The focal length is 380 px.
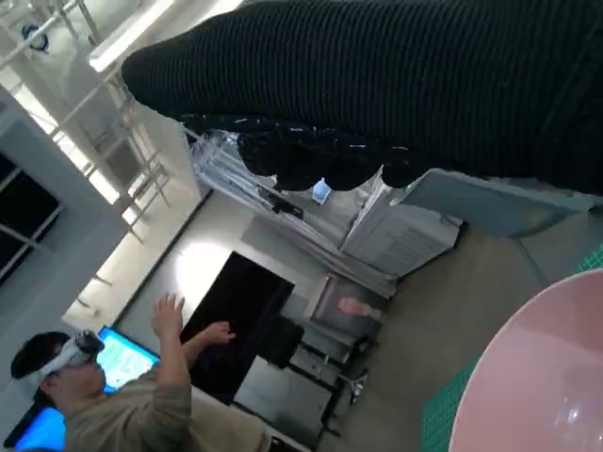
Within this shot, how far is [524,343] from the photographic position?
0.288m

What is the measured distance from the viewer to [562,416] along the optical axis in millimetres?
286

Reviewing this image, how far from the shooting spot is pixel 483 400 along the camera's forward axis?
299 mm

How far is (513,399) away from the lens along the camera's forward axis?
296mm

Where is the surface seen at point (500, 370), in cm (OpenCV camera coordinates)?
(15.7, 11.5, 29.6)

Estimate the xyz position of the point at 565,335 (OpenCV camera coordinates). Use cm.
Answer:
(19.2, 8.1, 27.4)

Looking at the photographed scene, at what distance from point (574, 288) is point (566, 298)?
0.042 ft

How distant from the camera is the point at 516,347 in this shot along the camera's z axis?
0.290 m

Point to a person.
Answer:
(123, 396)

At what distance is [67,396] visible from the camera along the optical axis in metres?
1.045

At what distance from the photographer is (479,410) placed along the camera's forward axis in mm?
298

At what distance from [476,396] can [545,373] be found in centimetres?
5.4

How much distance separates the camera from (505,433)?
293mm
